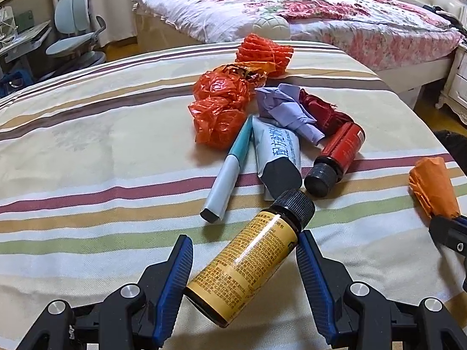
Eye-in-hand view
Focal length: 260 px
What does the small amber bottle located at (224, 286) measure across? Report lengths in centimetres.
2.2 centimetres
